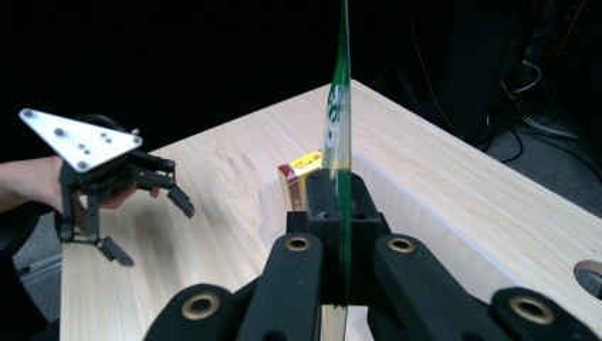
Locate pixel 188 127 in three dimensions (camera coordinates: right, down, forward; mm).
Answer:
(-347, -133, 951)

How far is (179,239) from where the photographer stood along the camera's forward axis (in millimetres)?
417

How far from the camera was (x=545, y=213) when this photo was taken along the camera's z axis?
0.391 m

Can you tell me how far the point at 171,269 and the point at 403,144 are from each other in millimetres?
399

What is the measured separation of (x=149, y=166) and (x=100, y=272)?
0.158 m

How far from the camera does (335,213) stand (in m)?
0.080

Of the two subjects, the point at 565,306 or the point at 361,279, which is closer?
the point at 361,279

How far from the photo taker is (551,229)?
374 mm

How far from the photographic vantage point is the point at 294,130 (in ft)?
1.901

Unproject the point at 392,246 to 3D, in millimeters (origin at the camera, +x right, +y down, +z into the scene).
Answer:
(21, 17, 70)

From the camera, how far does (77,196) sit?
0.325 meters

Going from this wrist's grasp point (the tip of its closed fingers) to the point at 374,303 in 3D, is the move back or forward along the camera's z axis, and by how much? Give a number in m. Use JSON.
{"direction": "back", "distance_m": 0.038}

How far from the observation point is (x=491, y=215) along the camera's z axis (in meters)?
0.397

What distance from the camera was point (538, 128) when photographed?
1.488 meters

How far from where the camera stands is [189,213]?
36.7 centimetres

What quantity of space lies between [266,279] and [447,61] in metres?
1.536

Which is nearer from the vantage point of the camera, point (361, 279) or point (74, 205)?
point (361, 279)

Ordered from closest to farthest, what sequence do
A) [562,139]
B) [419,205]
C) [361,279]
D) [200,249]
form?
[361,279] < [419,205] < [200,249] < [562,139]

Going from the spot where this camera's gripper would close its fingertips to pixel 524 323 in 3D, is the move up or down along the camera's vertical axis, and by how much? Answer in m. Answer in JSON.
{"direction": "down", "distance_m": 0.018}

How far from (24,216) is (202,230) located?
0.241 metres

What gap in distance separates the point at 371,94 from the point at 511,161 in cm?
110.6

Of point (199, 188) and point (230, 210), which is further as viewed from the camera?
point (199, 188)

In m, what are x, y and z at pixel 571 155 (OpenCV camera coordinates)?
(1.214, -0.066, 1.373)

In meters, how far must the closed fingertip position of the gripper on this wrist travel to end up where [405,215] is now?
0.250

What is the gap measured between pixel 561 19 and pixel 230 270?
1.719 m

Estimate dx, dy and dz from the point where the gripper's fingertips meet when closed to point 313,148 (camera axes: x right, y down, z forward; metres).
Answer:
(0.012, -0.044, 0.420)

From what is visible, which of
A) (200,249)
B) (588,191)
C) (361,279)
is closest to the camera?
(361,279)
